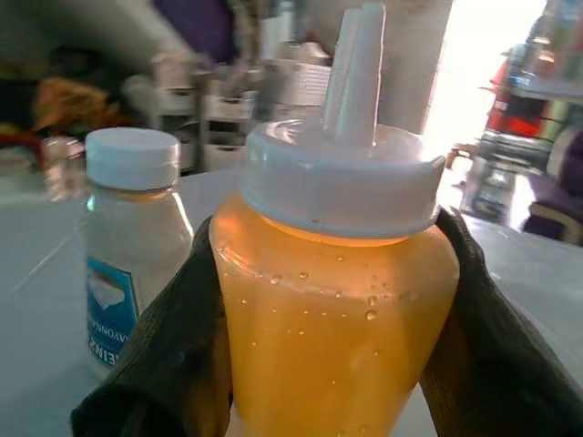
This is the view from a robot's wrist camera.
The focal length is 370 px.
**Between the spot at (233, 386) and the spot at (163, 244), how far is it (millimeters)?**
101 millimeters

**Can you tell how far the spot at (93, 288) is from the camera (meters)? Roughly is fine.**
0.16 meters

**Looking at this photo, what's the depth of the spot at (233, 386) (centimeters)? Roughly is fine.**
7 centimeters

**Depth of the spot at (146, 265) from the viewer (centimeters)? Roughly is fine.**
16 centimeters

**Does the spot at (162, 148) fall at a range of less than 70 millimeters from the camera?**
No

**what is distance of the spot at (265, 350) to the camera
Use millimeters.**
61 millimeters

